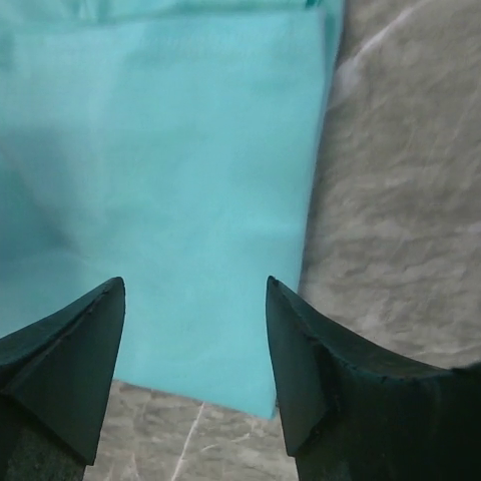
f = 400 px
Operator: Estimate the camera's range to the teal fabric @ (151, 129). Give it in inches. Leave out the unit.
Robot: 9
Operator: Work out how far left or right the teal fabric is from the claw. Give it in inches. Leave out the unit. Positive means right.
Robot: -1
